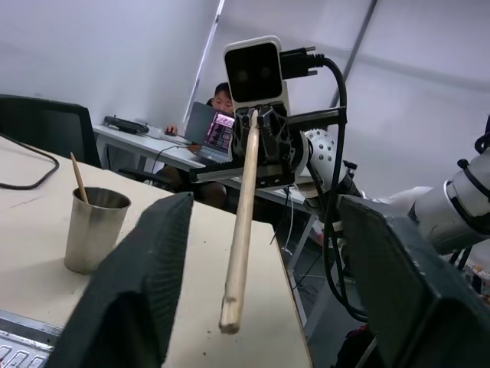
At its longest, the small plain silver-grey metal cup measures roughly 10 centimeters.
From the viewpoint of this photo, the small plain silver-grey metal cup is 33 centimeters away.
